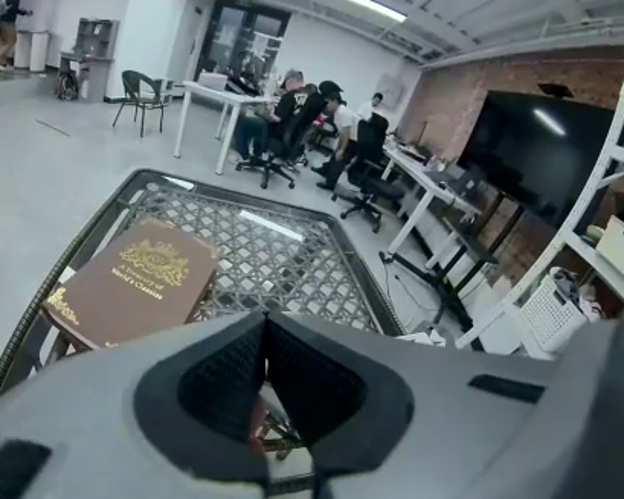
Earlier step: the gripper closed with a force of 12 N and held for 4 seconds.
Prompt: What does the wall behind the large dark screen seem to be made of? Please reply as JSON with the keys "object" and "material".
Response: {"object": "wall", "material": "brick"}

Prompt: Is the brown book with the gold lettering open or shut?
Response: The brown book is shut.

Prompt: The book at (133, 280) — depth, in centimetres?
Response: 24

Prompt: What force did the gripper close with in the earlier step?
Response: 12 N

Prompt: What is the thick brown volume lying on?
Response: It is lying on a glass-topped table with a woven lattice pattern.

